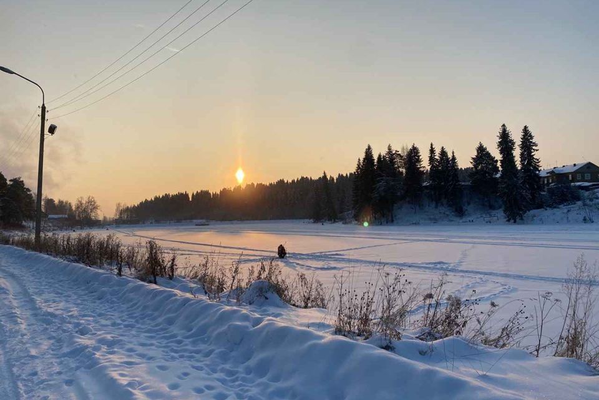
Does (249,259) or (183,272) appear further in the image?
(249,259)

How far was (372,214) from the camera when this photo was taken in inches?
2381

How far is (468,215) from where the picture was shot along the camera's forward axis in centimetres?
5678

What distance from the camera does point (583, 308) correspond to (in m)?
7.25

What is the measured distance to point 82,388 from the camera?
352cm

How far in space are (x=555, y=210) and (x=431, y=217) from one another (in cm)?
1682

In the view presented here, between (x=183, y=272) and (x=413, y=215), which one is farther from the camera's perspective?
(x=413, y=215)

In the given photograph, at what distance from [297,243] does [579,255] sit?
59.0 ft

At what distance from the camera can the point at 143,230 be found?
7081 cm

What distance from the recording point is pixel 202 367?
4.05 meters

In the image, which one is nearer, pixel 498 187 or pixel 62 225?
pixel 498 187

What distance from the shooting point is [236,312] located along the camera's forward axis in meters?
5.27

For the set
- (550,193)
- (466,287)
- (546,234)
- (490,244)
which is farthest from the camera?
(550,193)

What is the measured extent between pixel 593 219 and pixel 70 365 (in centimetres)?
5152

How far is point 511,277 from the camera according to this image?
1112 centimetres

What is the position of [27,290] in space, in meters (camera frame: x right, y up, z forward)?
(-6.91, -2.29, 8.59)

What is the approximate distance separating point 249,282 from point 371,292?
127 inches

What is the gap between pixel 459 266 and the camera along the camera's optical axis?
13.7 metres

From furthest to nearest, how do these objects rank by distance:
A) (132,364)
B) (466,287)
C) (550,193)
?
(550,193) > (466,287) > (132,364)

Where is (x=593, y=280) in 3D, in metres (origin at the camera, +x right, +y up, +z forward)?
(8.37, -2.30, 9.65)

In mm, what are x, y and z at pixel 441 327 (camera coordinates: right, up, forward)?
(2182, -1951, 5203)

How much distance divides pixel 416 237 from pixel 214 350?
28419mm

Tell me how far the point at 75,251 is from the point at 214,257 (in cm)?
662
